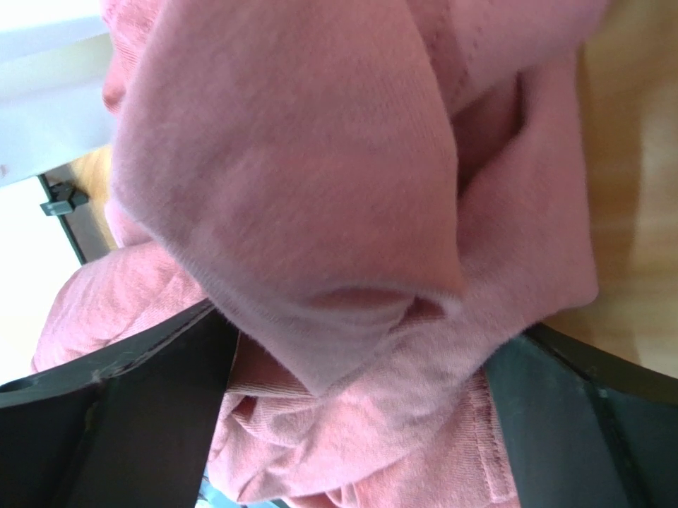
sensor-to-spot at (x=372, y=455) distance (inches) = 6
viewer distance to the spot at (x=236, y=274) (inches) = 3
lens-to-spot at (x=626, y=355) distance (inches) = 5
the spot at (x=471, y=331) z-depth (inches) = 4
